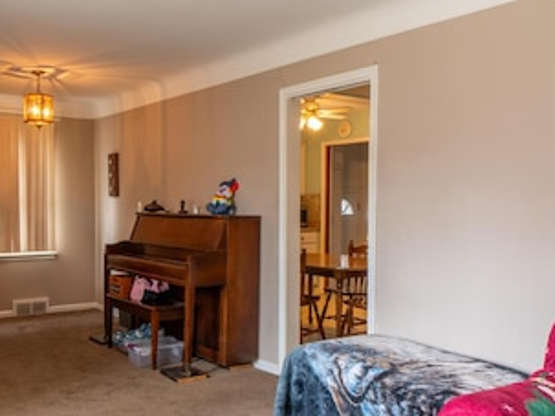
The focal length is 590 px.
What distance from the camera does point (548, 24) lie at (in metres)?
2.99

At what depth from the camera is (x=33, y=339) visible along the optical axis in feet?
16.7

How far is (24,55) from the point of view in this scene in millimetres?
4554

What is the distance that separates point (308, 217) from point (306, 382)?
4353 millimetres

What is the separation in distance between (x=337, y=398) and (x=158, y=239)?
2.76 meters

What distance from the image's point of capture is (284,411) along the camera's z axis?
3184mm

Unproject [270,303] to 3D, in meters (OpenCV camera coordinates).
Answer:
(-0.07, 0.73, 4.53)

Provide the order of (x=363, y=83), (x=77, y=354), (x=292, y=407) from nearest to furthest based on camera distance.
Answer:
(x=292, y=407) → (x=363, y=83) → (x=77, y=354)

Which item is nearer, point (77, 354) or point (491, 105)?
point (491, 105)

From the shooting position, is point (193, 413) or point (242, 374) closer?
point (193, 413)

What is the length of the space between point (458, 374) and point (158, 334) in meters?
2.67

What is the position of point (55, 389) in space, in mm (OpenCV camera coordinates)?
(-1477, 1208, 3776)

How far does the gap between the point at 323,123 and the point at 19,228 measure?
3756 millimetres

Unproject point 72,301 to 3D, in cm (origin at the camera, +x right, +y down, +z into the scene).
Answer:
(-238, 108, 660)

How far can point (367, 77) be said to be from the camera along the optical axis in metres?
3.83

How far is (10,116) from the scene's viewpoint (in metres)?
6.14

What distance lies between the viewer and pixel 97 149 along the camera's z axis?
6.76m

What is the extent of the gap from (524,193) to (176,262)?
241 centimetres

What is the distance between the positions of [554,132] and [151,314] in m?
2.87

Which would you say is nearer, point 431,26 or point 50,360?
point 431,26

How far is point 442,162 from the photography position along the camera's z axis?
135 inches

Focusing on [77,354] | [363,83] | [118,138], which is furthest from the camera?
[118,138]

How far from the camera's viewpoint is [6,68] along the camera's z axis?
4.92m
